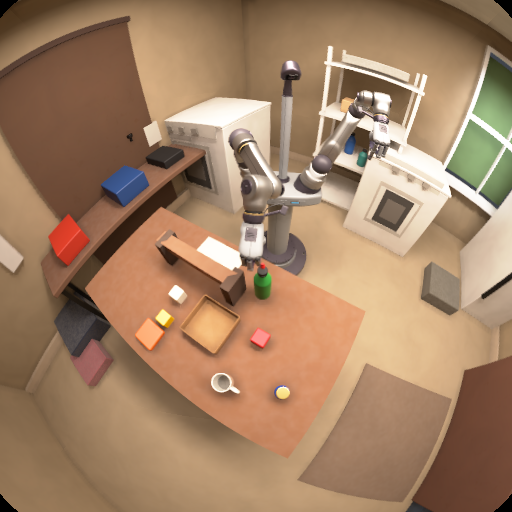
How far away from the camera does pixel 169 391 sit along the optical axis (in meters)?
1.263

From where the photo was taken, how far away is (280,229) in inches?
57.81

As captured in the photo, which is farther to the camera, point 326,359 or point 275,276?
point 275,276

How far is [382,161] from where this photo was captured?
1.306 metres

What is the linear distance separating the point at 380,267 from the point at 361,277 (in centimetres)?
26.3

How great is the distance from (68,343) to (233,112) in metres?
2.489

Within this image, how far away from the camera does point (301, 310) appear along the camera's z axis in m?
0.854

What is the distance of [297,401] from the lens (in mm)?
649

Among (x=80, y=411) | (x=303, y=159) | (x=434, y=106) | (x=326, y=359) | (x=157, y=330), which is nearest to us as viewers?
(x=326, y=359)

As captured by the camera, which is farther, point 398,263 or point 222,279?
point 398,263

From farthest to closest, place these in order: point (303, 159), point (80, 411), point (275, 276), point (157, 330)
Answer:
point (303, 159), point (80, 411), point (275, 276), point (157, 330)

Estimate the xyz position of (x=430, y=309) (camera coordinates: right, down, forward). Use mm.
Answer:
(1697, 520, 1509)

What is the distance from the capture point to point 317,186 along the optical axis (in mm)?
1115

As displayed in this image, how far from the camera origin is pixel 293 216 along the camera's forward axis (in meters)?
2.163

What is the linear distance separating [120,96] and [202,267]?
1.541 metres

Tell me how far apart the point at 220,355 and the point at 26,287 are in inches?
69.52

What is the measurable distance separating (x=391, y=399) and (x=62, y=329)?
9.377 feet

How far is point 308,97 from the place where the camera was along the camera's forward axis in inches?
76.86

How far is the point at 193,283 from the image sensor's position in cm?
93.7

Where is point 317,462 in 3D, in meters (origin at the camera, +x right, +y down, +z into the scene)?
(0.432, 1.452, 0.925)

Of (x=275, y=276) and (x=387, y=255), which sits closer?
(x=275, y=276)

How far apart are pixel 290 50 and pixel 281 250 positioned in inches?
89.71

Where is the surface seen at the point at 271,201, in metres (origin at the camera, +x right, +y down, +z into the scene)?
(0.090, -0.315, 1.187)
